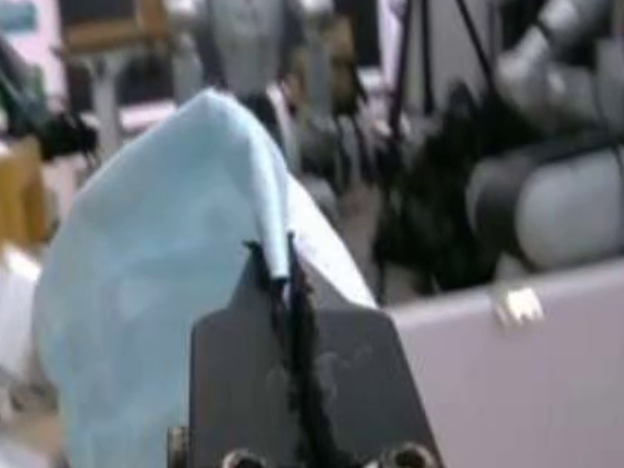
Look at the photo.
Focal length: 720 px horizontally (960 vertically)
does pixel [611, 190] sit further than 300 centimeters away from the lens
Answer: no
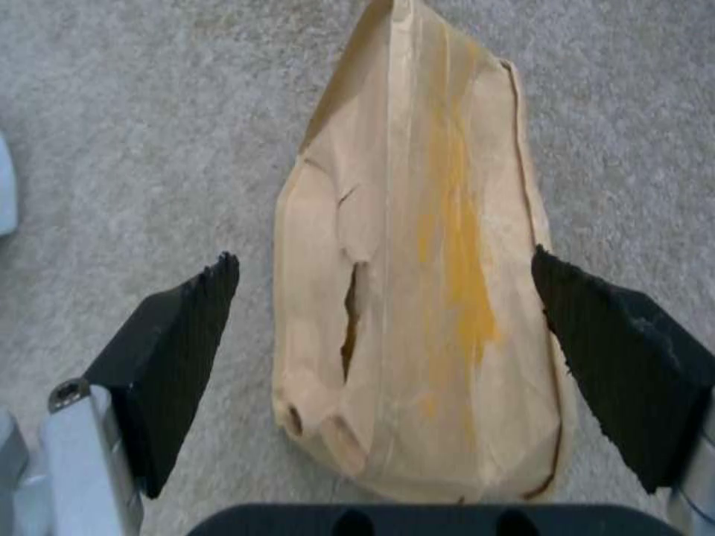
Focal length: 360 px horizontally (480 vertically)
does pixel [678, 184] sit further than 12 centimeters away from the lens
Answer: yes
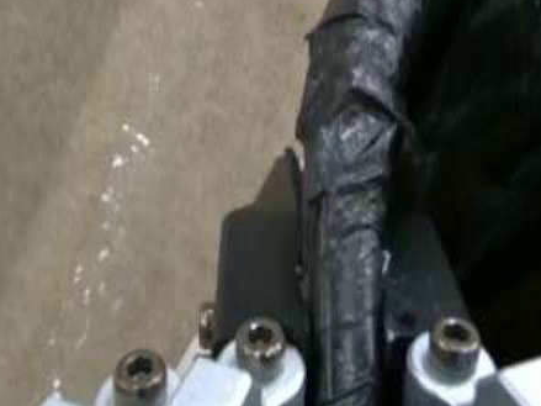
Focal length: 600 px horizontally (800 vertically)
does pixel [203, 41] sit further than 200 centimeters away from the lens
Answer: no
